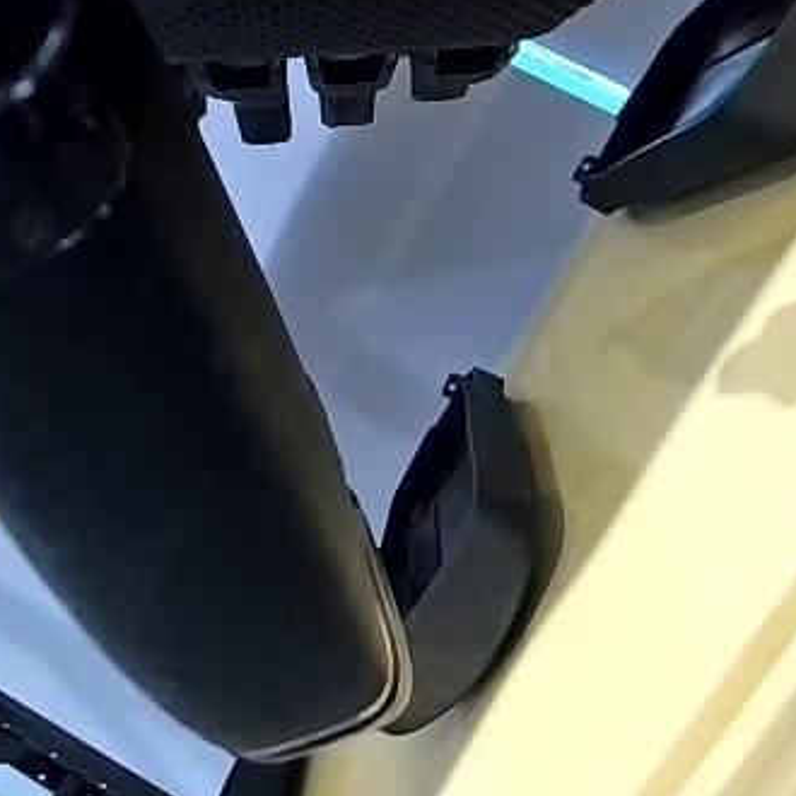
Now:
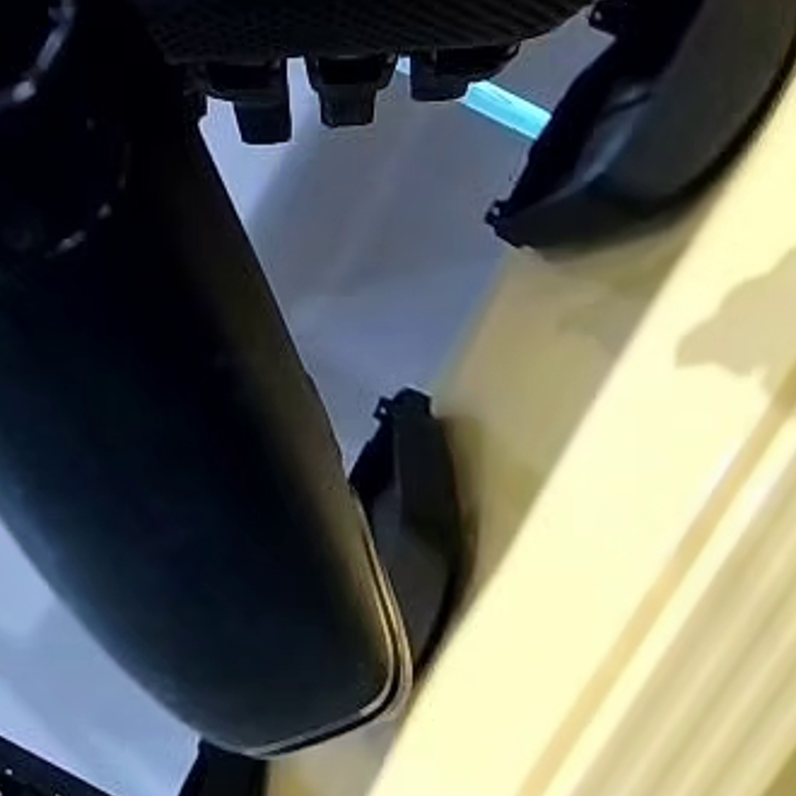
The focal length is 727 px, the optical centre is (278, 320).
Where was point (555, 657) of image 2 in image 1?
[674, 657]
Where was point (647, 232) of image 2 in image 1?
[772, 181]
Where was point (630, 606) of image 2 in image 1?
[780, 597]
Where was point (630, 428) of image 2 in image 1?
[764, 392]
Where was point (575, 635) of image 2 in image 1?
[699, 632]
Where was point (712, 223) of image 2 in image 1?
out of view
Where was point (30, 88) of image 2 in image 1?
on the gripper
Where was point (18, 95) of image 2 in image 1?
on the gripper
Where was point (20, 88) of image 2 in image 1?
on the gripper
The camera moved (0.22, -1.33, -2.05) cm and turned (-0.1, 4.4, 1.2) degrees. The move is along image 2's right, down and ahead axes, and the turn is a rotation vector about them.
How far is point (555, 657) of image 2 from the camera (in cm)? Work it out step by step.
Match in image 1: (674, 657)
Lens distortion: small
Corrected for the turn = (674, 657) rotated by (0.1, -4.4, -1.2) degrees = (611, 635)
Parallax in x = 611 - 555 = 56 px
Pixels from centre = 611 - 278 = 333 px
Depth = (focal length * move right - pixels from centre * move ahead) / parallax = (727 * 0.22 - 333 * (-2.05)) / 56 = (159.94 - (-682.65)) / 56 = 842.59 / 56 = 15.0 cm
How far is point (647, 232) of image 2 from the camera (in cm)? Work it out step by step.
Match in image 1: (772, 181)
Lens distortion: small
Corrected for the turn = (772, 181) rotated by (0.1, -4.4, -1.2) degrees = (692, 177)
Parallax in y = 177 - 232 = -55 px
Pixels from centre = 177 - 320 = -143 px
Depth = (focal length * move down - pixels from centre * move ahead) / parallax = (727 * (-1.33) - (-143) * (-2.05)) / (-55) = (-966.91 - 293.15) / (-55) = -1260.06 / (-55) = 22.9 cm
